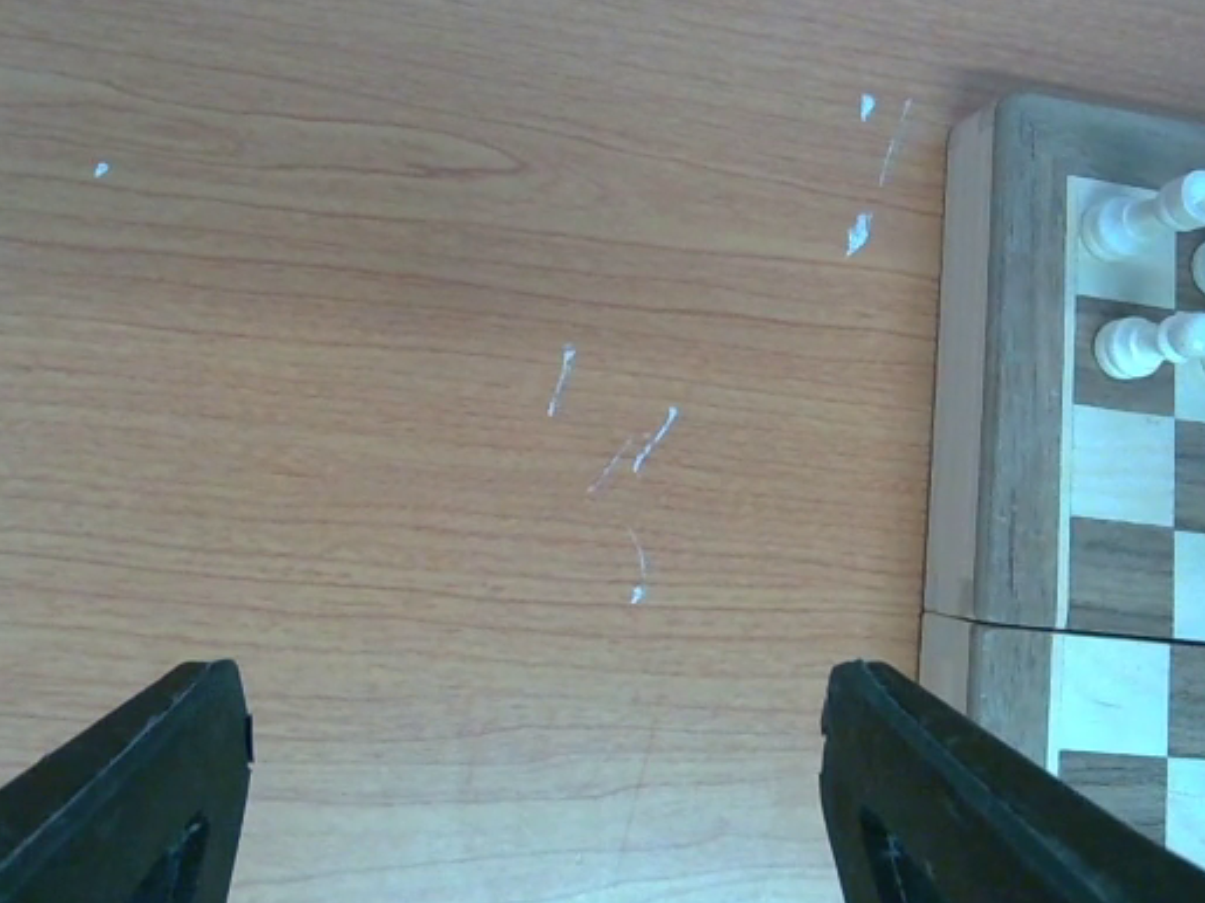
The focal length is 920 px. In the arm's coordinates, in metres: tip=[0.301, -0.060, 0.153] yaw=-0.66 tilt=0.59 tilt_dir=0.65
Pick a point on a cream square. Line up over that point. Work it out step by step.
Cream square: pixel (1124, 452)
Going straight down, the gripper lands at: (444, 596)
Gap right in the picture ~ 0.177 m
Gap up in the picture ~ 0.036 m
Picture right, in the arm's axes = (cos(yaw), sin(yaw)) = (cos(-0.66), sin(-0.66)) = (0.790, -0.613)
Picture up, in the arm's axes = (-sin(yaw), cos(yaw)) = (0.613, 0.790)
Move = gap right * picture right + gap up * picture up = 0.177 * (0.790, -0.613) + 0.036 * (0.613, 0.790) = (0.162, -0.080) m
Target = tip + move = (0.301, -0.060) + (0.162, -0.080) = (0.463, -0.140) m
Distance to move = sqrt(0.162**2 + (-0.080)**2) = 0.181 m
Lined up to begin with (within 0.02 m)? 0.181 >= 0.02, so no
